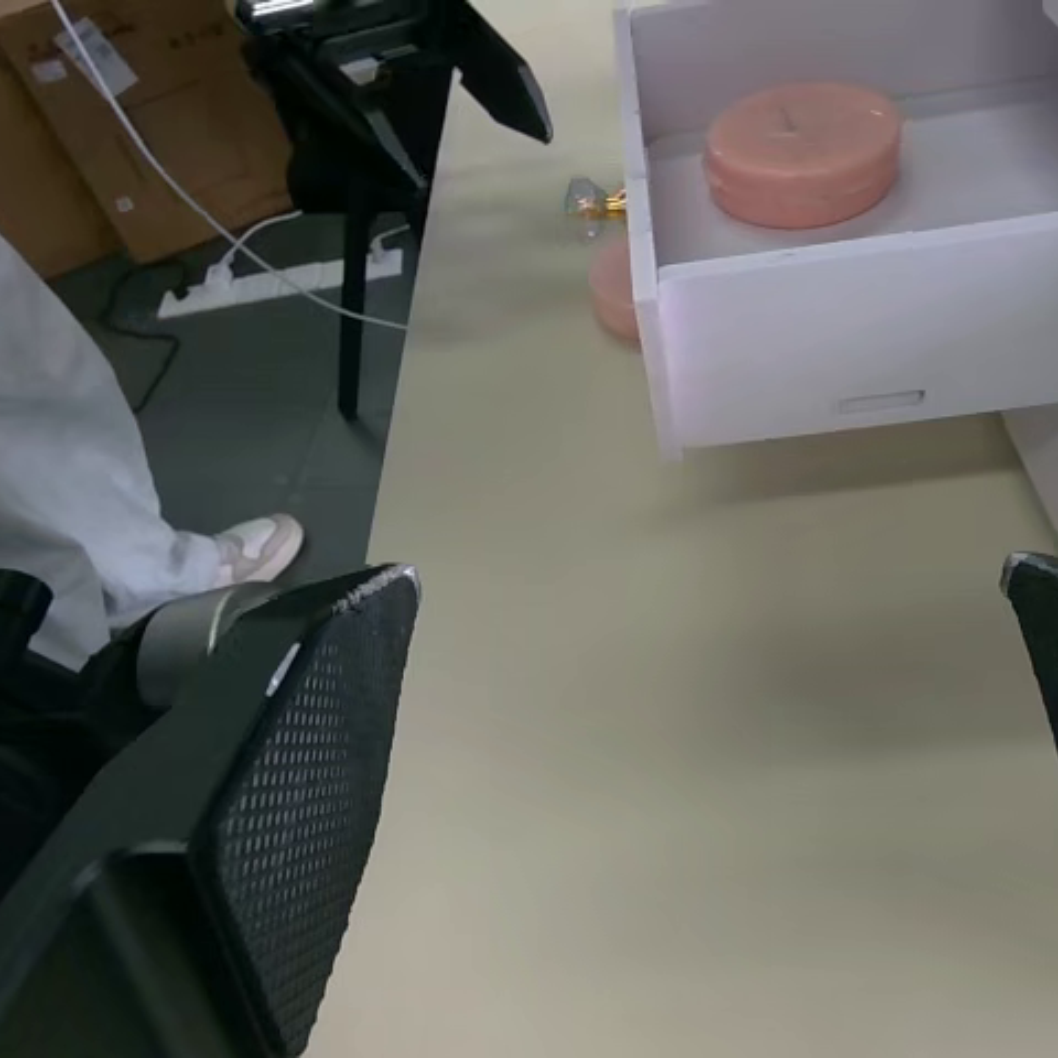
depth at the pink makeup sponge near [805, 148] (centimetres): 23.7
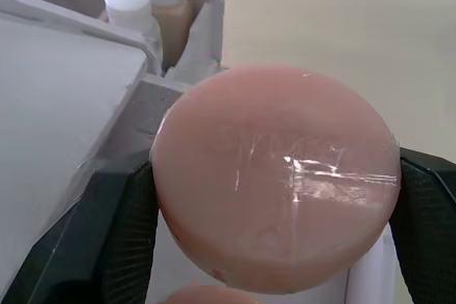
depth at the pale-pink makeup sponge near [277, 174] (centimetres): 8.7
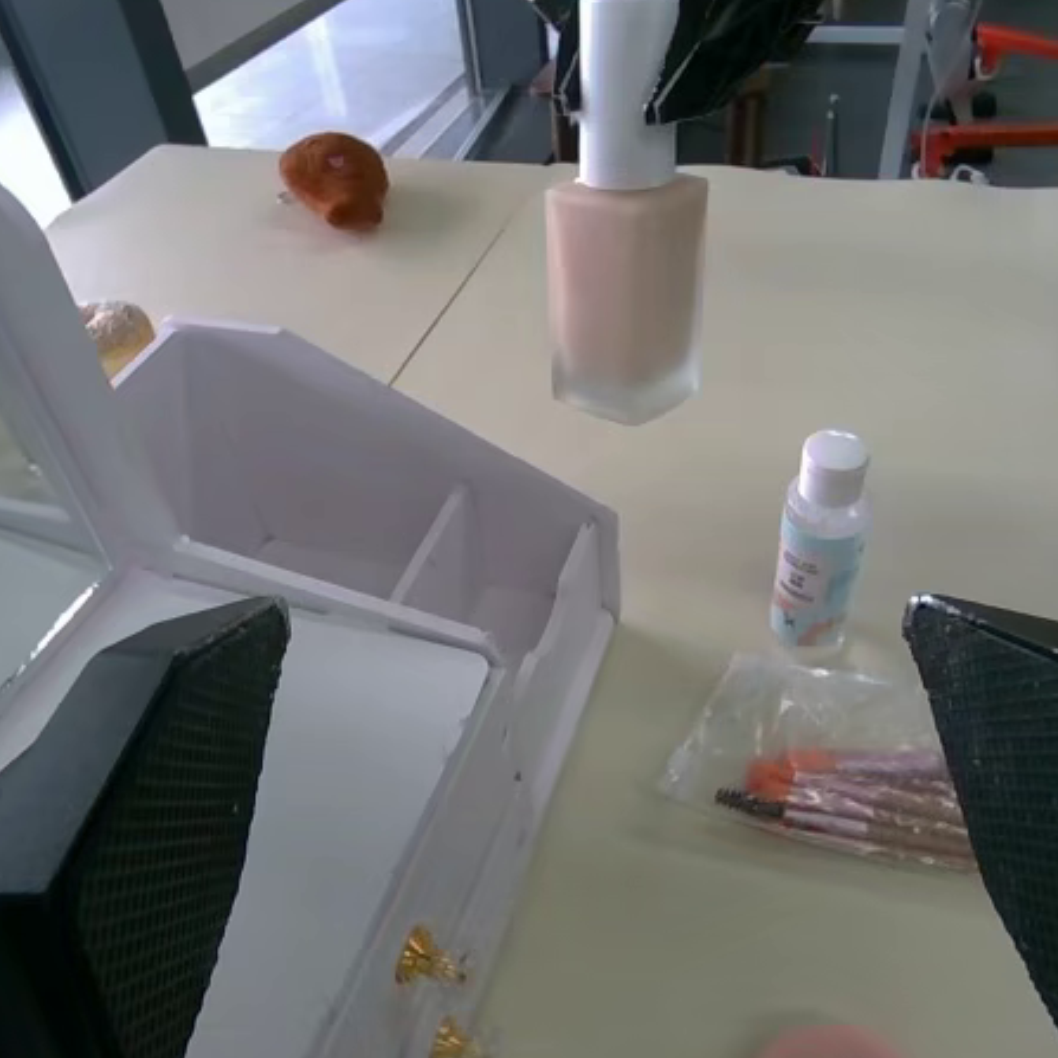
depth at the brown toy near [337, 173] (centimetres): 68.5
